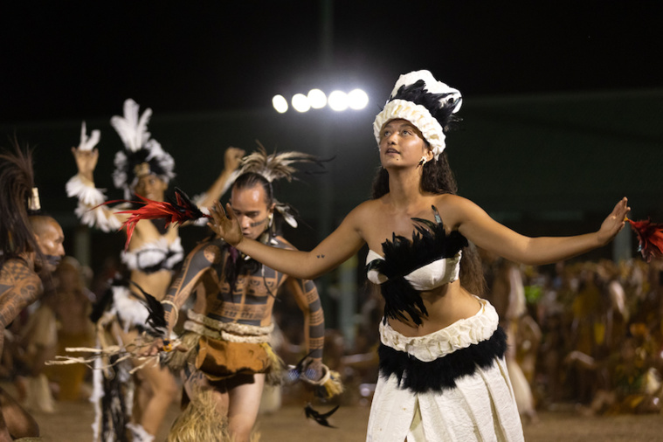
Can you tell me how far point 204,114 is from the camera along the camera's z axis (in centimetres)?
2911

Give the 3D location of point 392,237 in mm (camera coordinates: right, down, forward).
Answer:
(246, 65, 6371)

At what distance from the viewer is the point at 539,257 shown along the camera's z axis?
5.64m

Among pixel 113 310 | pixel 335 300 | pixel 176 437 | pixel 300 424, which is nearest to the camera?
pixel 176 437

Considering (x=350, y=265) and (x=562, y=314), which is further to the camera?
(x=350, y=265)

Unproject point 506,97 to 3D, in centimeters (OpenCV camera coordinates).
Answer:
(296, -209, 2681)

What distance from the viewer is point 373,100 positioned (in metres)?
22.1

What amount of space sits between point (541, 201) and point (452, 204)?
709 inches

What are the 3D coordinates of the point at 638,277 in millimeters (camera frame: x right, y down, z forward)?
(3713, 680, 19109)

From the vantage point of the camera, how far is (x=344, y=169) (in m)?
24.9

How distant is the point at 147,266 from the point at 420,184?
20.0ft

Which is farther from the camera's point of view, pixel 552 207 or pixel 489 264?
pixel 552 207

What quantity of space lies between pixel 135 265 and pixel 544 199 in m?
12.6

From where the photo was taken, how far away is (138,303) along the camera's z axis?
1220 centimetres

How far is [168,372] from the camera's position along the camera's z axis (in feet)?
37.4

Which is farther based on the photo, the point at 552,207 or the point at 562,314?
the point at 552,207

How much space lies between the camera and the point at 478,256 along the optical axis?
6867 millimetres

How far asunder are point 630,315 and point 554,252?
42.4 feet

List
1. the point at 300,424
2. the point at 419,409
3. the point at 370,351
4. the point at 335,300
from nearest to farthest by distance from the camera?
the point at 419,409 → the point at 300,424 → the point at 370,351 → the point at 335,300

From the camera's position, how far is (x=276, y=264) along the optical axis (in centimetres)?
676

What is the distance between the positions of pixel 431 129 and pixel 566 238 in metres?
1.13

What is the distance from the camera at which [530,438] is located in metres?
14.5

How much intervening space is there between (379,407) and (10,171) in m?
2.95
